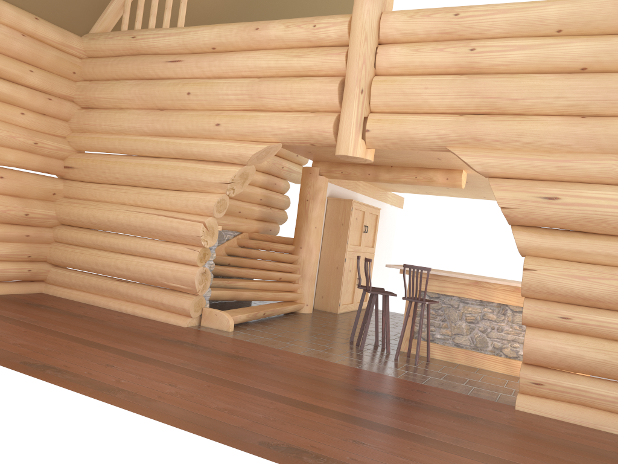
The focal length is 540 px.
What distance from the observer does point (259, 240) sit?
11.2 meters

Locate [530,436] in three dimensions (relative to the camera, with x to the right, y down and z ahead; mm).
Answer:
(1998, 1841, 4822)

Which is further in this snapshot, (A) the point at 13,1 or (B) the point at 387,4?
(A) the point at 13,1

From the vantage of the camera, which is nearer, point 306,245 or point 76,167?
point 76,167

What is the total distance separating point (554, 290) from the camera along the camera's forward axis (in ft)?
18.5

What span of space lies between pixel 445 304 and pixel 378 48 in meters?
3.70

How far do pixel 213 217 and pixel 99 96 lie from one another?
9.86 ft

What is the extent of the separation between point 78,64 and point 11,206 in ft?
8.66

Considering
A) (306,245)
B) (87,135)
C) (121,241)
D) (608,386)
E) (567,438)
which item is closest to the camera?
(567,438)

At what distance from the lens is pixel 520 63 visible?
604 cm

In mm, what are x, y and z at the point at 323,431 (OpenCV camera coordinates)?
(113, 1591, 4283)

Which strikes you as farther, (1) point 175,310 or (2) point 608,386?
(1) point 175,310

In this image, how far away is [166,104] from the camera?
827cm

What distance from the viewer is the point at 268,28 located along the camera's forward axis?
7473 mm

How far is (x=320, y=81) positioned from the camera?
7029 mm

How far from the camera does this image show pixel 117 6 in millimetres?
9001

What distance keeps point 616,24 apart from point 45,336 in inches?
281

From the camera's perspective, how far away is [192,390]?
16.0 feet

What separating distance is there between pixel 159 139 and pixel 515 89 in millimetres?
5146

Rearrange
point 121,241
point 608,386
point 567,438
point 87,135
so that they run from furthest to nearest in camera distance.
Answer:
point 87,135 > point 121,241 > point 608,386 > point 567,438

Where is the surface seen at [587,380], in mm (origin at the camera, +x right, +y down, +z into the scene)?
(2854, 1524, 5484)

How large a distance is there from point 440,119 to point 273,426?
3.99 metres

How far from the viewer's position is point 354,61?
265 inches
